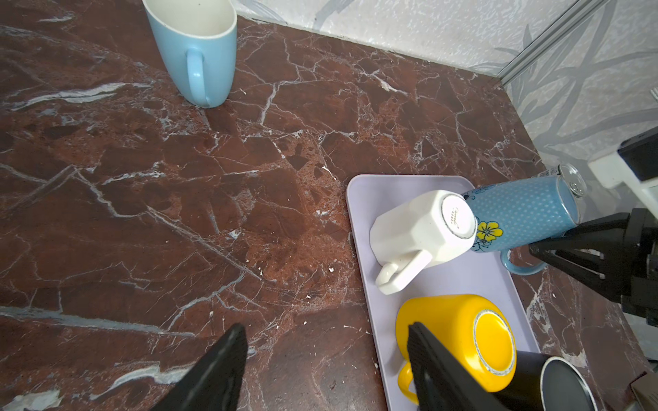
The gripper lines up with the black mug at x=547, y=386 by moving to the right.
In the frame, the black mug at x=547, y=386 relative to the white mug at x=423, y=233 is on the right.
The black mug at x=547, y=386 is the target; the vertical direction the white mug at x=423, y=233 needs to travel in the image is down.
